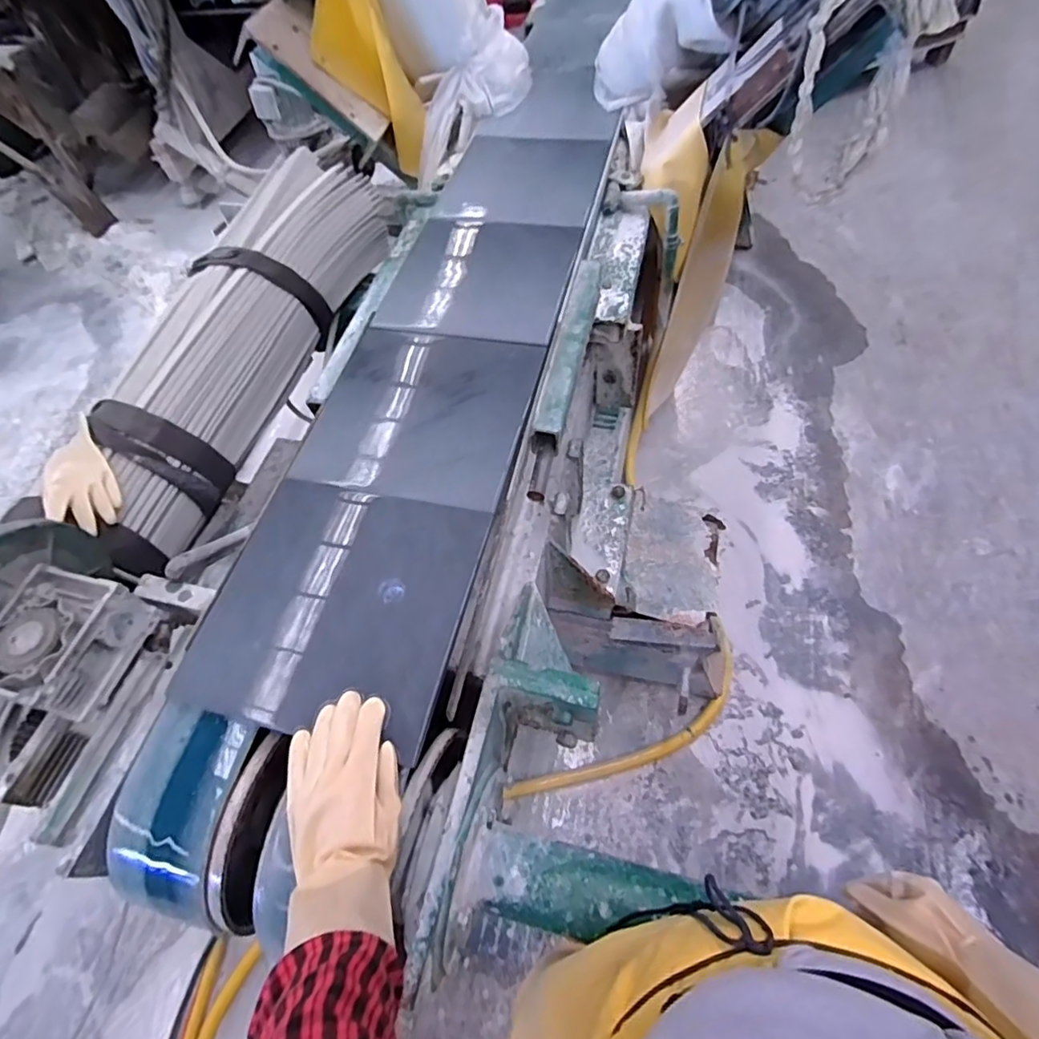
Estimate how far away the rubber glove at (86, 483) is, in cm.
92.0
